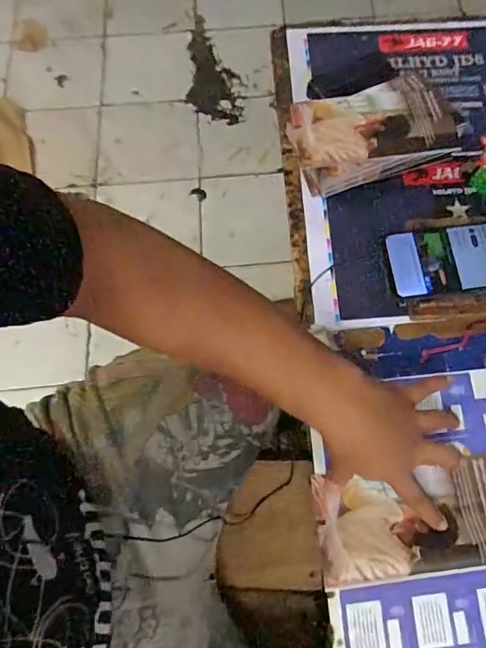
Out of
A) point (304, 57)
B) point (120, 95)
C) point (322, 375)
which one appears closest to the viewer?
point (322, 375)

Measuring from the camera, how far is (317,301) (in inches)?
19.18

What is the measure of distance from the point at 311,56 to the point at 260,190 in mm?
803

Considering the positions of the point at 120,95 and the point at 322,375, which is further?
the point at 120,95

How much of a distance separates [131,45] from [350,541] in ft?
6.126

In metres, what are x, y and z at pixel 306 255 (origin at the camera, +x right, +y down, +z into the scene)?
(0.074, -0.075, 0.545)

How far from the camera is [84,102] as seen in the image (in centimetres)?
171.4

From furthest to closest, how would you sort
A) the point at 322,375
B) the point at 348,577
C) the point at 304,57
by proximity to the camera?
the point at 304,57 → the point at 348,577 → the point at 322,375

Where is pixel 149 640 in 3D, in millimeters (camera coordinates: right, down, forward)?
(-76, 265, 403)

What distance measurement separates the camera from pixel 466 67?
617mm

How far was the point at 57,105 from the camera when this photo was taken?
5.782 ft

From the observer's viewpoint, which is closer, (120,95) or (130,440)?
(130,440)

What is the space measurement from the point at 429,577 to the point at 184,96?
160.6cm

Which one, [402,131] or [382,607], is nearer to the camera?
[382,607]

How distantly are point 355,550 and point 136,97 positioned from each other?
163.5 centimetres

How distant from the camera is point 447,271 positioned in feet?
1.494

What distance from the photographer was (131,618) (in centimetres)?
39.6

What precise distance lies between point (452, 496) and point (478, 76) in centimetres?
52.5

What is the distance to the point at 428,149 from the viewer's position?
1.719ft

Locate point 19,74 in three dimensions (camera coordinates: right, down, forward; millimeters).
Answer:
(-704, -801, 1772)

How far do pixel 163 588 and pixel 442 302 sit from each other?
0.368 m

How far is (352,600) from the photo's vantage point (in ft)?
1.332

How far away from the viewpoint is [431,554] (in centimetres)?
39.9
